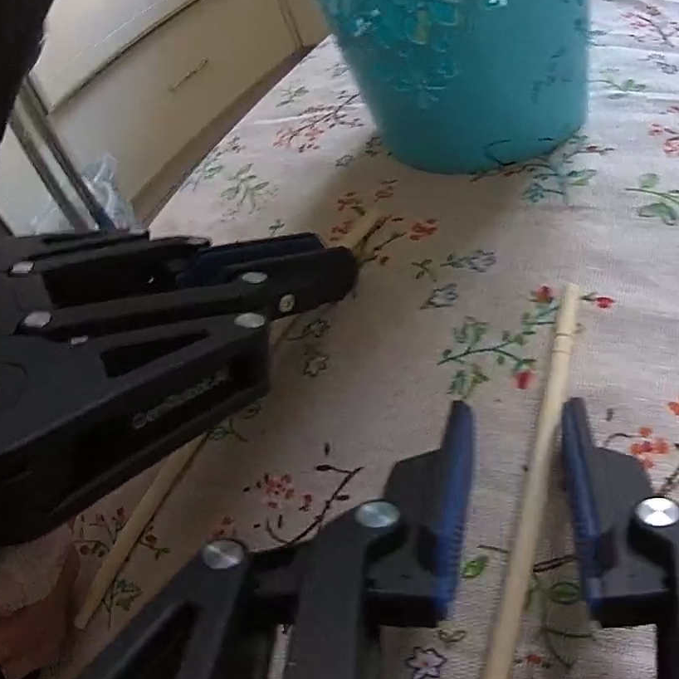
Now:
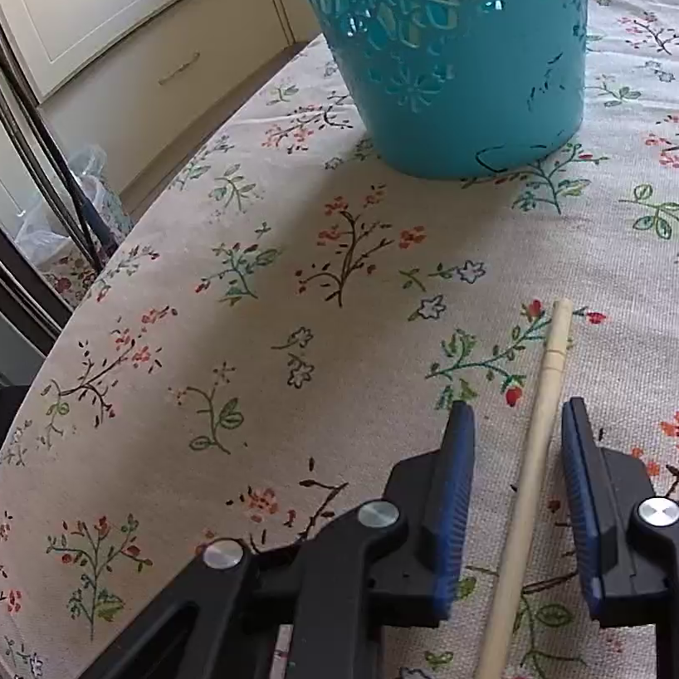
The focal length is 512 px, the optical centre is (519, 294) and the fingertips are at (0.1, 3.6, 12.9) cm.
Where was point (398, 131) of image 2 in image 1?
[408, 127]
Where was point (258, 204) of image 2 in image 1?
[271, 202]
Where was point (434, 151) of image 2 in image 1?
[443, 146]
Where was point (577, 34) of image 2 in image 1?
[579, 28]
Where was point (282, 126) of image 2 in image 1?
[293, 126]
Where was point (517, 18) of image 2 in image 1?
[519, 14]
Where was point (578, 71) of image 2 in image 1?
[581, 65]
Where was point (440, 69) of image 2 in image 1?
[446, 65]
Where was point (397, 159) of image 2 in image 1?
[407, 155]
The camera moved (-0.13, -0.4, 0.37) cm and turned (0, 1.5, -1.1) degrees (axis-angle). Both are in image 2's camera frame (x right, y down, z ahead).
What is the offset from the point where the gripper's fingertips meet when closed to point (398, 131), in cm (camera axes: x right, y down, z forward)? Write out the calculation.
Same point in image 1: (408, 127)
Lens distortion: small
With the camera's turn undone = (408, 127) rotated by (0, -1.5, 1.1) degrees = (397, 124)
Shift in y = 124 - 131 = -7 px, too small to triangulate
Depth ≈ 18.7 cm
Right of the camera ≈ -4.7 cm
Down from the camera ≈ -6.3 cm
Offset = (right, down, depth) - fingertips = (-4.7, -6.3, 18.7) - (0.1, 3.6, 12.9) = (-4.8, -9.9, 5.8) cm
Between the fingers? no
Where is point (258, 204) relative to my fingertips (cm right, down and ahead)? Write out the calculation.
Same point in image 1: (271, 202)
Lens distortion: too large to triangulate
Depth ≈ 20.7 cm
Right of the camera ≈ -11.8 cm
Down from the camera ≈ -4.0 cm
Offset = (right, down, depth) - fingertips = (-11.8, -4.0, 20.7) - (0.1, 3.6, 12.9) = (-11.9, -7.6, 7.8) cm
Between the fingers? no
